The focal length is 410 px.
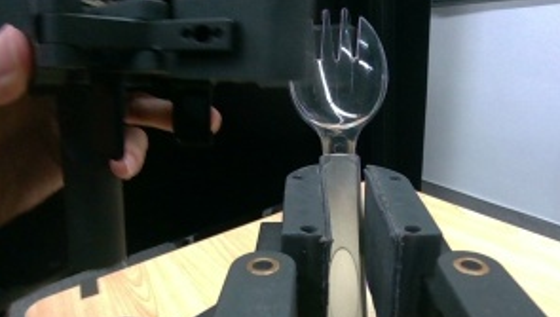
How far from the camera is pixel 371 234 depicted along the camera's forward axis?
0.09 meters

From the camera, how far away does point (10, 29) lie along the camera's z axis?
13.7cm

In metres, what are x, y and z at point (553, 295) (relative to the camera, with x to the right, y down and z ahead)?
(0.293, 0.147, 0.415)

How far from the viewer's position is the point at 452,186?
1.88 m

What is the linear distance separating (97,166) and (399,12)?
1693 millimetres

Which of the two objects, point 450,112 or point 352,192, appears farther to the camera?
point 450,112

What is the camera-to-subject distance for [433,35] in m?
1.79

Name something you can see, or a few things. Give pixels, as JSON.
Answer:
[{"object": "clear plastic spork", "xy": [340, 80]}]

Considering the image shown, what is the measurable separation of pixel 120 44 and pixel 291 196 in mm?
74

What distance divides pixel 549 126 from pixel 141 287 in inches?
58.67

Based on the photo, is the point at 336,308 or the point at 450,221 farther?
the point at 450,221

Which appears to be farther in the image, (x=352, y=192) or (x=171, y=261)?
(x=171, y=261)

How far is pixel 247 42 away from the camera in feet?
0.38

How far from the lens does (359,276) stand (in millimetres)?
86

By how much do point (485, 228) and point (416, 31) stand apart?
4.289 ft

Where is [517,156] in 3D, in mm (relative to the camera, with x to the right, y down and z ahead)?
(942, -8, 1569)

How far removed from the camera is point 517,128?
5.069 ft

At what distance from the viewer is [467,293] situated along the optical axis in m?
0.06
